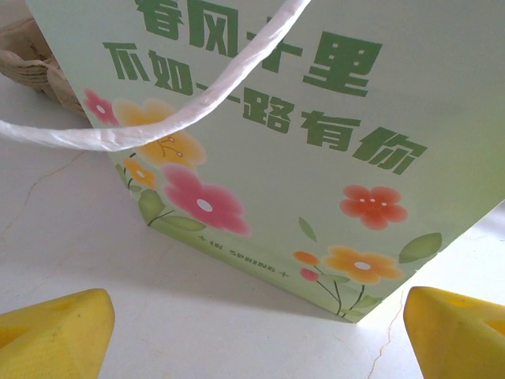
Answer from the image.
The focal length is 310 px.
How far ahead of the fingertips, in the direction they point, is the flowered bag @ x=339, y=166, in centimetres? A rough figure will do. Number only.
4

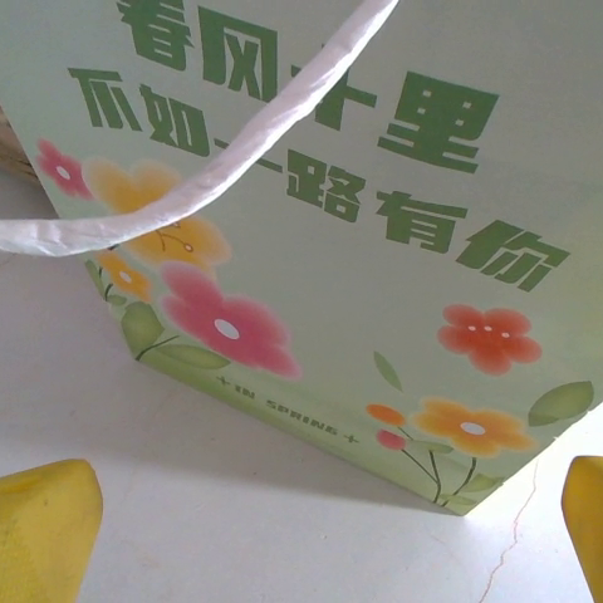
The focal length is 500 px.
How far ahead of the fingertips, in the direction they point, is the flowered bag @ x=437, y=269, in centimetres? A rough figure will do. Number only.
5

